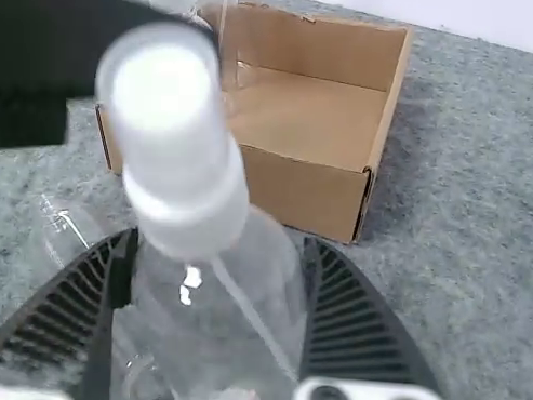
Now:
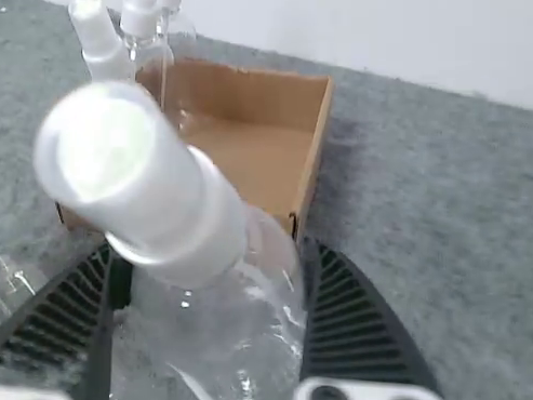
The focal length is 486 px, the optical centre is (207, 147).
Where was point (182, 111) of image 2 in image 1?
[239, 62]
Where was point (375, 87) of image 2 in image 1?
[453, 46]
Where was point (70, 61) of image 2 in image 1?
hidden
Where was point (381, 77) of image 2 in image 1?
[460, 36]
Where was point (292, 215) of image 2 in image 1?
[367, 170]
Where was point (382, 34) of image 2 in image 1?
out of view
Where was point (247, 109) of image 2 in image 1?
[309, 62]
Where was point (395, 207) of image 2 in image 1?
[475, 174]
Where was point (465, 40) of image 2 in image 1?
out of view
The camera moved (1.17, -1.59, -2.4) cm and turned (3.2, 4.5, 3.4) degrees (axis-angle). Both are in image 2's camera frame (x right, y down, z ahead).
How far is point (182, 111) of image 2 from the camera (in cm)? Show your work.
Same point in image 1: (239, 62)
Lens distortion: small
With the camera's turn undone = (239, 62) rotated by (-3.2, -4.5, -3.4) degrees = (196, 89)
Disparity in y = 89 − 111 = -22 px
Pixels from centre = 89 − 147 = -58 px
Depth = (focal length × move down − pixels from centre × move ahead) / disparity = (486 × (-1.59) − (-58) × (-2.4)) / (-22) = (-772.74 − 139.2) / (-22) = -911.94 / (-22) = 41.5 cm
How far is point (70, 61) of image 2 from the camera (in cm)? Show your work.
Same point in image 1: hidden, so can't triangulate
Depth ≈ 50.3 cm
